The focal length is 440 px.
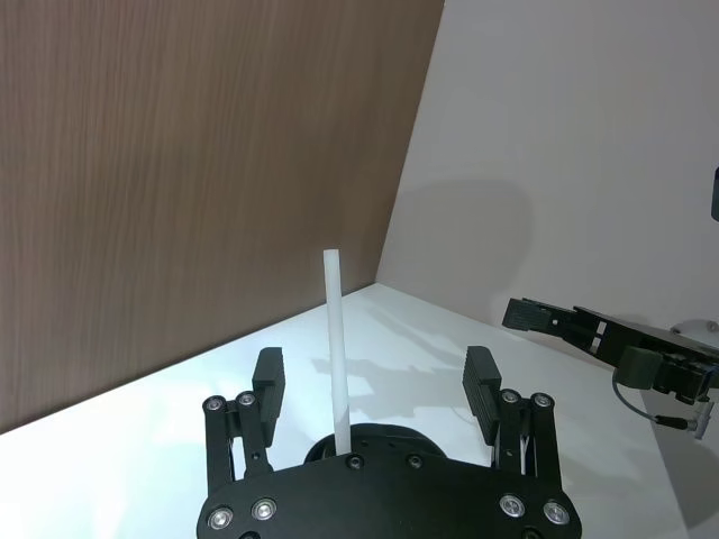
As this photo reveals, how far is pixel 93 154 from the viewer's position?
1.049 ft

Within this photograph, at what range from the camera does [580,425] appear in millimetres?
559

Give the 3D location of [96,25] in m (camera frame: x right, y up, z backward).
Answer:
(-0.175, 0.165, -0.292)

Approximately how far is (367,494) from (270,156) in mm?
432

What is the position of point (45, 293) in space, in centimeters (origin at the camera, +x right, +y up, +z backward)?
(-23.0, -1.6, -32.2)

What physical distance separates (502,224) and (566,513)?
2.361ft

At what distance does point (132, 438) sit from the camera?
13.73 inches

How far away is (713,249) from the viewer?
66.7cm

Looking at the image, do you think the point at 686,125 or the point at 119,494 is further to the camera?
the point at 686,125

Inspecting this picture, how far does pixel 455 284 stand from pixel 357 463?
74.1 cm

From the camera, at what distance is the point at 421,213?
2.815 feet

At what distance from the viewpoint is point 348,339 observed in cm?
63.0

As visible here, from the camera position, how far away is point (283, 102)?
1.598 ft

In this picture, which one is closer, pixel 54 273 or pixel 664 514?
pixel 54 273

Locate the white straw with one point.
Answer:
(334, 337)

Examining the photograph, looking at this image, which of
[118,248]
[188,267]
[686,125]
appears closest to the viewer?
[118,248]

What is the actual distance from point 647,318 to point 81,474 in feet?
2.61

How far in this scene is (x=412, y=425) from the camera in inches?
18.30
